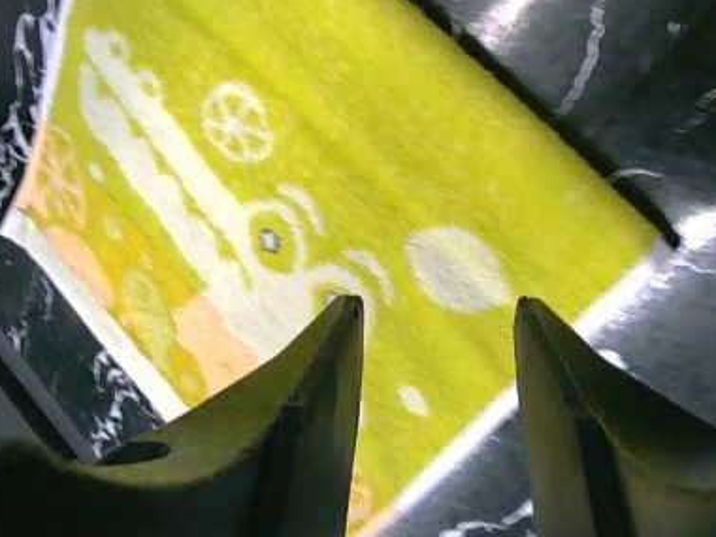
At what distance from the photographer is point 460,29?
0.723ft

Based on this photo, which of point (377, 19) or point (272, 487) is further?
point (377, 19)

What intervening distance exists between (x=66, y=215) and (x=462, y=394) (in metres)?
0.216

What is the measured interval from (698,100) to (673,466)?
15.1 centimetres

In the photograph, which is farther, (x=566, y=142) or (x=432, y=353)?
(x=432, y=353)

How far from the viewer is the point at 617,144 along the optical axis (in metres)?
0.203

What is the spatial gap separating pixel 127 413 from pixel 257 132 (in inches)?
7.90

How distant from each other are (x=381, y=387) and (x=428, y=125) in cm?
10.2

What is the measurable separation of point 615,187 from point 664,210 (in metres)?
0.015

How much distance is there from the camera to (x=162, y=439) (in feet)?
0.269

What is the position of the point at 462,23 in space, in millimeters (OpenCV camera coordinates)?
(32, -75, 219)

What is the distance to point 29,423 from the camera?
1.565ft

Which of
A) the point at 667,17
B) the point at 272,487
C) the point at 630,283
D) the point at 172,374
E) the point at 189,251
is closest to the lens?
the point at 272,487

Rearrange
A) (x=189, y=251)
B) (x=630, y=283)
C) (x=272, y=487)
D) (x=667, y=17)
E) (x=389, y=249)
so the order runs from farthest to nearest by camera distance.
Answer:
1. (x=189, y=251)
2. (x=389, y=249)
3. (x=630, y=283)
4. (x=667, y=17)
5. (x=272, y=487)

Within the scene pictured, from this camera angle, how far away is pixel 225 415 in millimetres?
90

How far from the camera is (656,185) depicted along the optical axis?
200 mm

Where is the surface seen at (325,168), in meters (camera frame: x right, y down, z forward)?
(-0.011, -0.035, 0.262)

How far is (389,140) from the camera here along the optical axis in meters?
0.241

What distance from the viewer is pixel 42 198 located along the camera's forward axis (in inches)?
14.73

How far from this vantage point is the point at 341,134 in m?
0.252

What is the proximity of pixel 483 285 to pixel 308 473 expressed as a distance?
15.7cm

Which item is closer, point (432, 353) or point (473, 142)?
point (473, 142)

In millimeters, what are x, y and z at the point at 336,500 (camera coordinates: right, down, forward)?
(-3, 34, 112)
